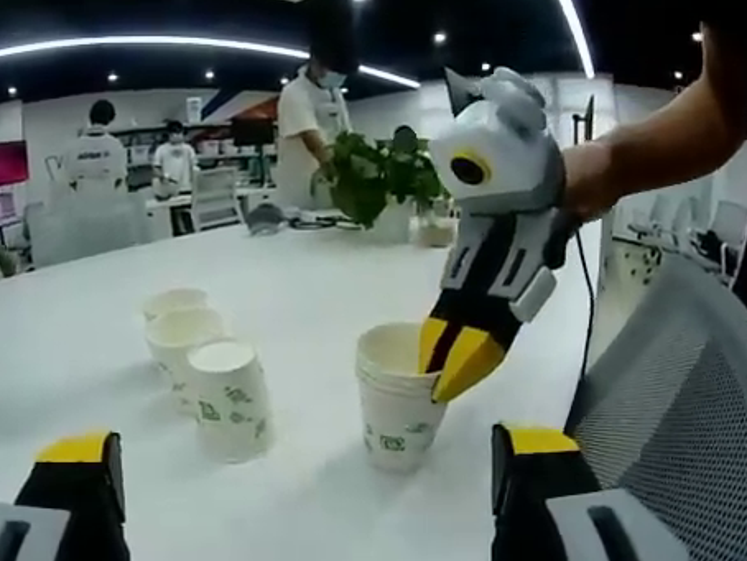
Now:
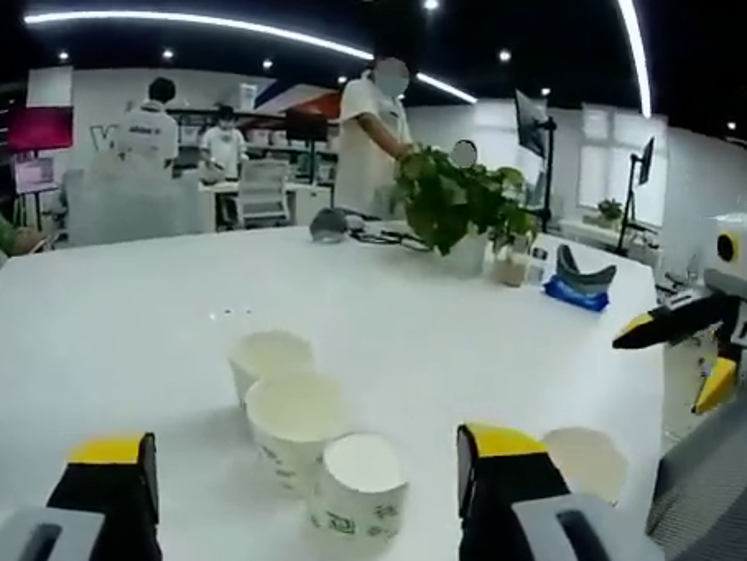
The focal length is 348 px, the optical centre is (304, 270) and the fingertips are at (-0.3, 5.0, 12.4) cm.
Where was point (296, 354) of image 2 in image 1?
[208, 318]
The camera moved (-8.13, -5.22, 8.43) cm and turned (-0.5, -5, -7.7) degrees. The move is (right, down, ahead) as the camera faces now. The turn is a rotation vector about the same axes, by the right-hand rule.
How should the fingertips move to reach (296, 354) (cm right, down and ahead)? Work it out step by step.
Same point in image 1: (208, 318)
Lens distortion: too large to triangulate
Estimated depth ≈ 29.2 cm
Right of the camera ≈ -0.6 cm
Down from the camera ≈ 7.2 cm
Offset = (right, down, depth) - fingertips = (-0.6, 7.2, 29.2) - (-0.3, 5.0, 12.4) = (-0.3, 2.2, 16.8) cm
If I closed now, would that point be between the fingertips? no
